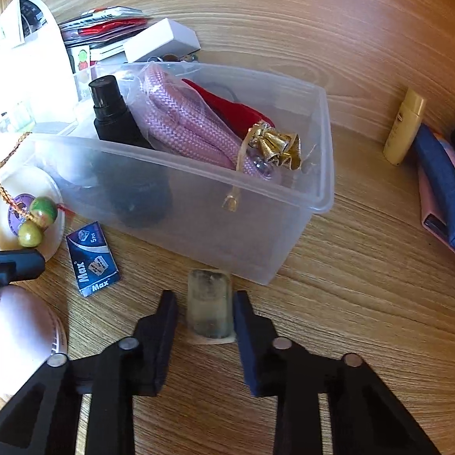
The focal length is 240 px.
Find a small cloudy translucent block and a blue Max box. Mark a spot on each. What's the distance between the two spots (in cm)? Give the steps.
Small cloudy translucent block: pixel (209, 307), depth ≈ 11.8 cm
Blue Max box: pixel (92, 259), depth ≈ 13.7 cm
Gap across the image ≈ 7.5 cm
Depth gap = 13.7 - 11.8 = 1.9 cm
Total distance = sqrt(gap across the image^2 + depth gap^2) = sqrt(7.5^2 + 1.9^2) = 7.7 cm
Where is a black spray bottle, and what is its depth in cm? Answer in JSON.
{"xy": [111, 110], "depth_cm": 10.0}
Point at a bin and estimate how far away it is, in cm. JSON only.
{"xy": [321, 164], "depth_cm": 8.6}
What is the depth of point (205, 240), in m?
0.121
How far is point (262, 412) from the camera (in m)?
0.093
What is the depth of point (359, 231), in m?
0.159
